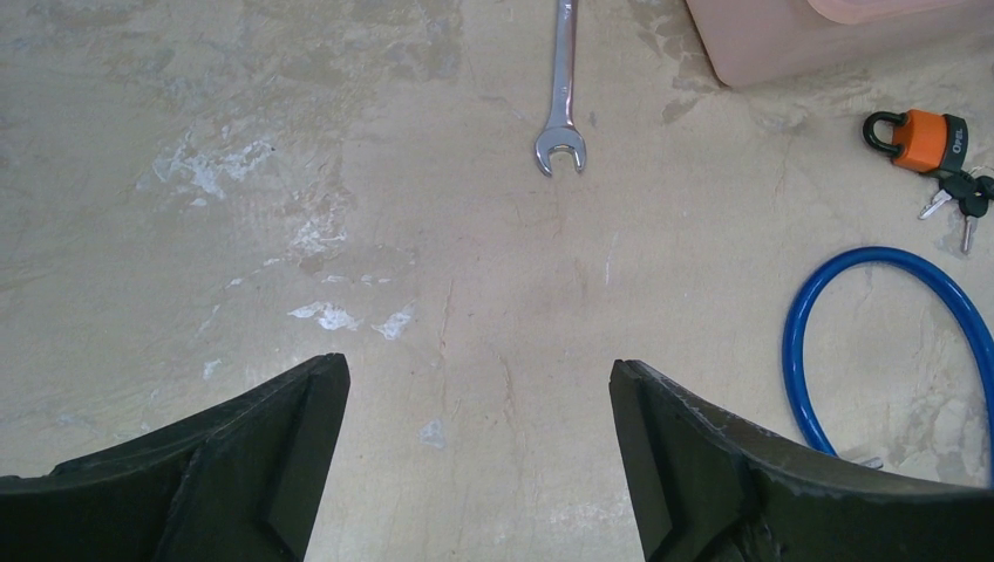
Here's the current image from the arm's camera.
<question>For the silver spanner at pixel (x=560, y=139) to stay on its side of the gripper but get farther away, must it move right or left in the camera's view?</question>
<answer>right</answer>
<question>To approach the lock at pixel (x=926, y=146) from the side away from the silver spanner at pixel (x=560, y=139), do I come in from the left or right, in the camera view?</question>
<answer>right</answer>
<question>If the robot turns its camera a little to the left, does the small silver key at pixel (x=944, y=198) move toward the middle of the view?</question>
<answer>no</answer>
